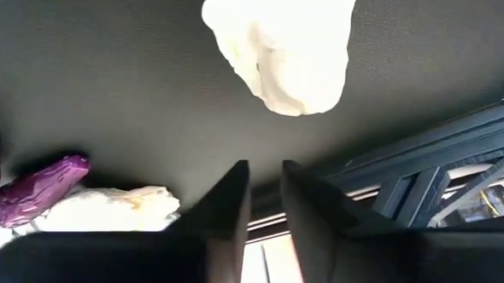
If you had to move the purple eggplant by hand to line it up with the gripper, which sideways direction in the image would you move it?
Right.
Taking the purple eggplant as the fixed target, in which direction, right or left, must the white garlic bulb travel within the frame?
Left.
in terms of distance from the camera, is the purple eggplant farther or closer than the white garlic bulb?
Farther.
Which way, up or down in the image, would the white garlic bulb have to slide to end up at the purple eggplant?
Down.
